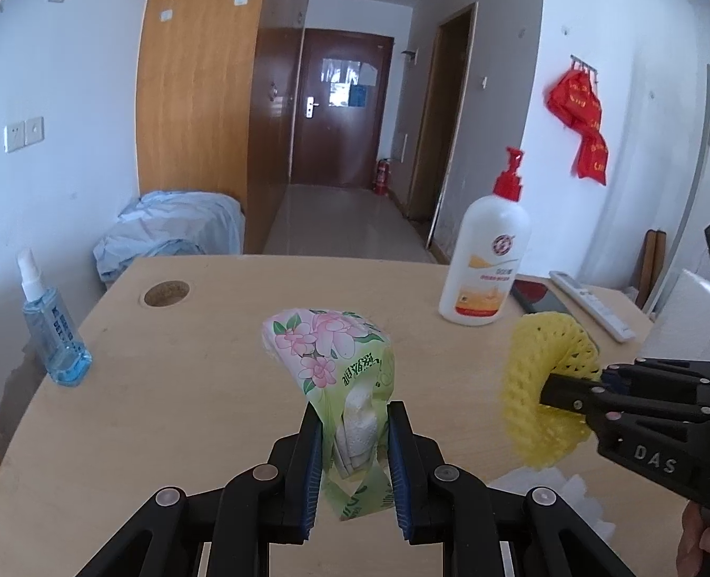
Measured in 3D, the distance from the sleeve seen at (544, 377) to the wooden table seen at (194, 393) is 24 centimeters.
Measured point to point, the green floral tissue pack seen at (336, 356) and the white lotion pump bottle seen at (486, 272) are 25 centimeters apart.
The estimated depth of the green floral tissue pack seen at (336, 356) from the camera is 11 centimeters.
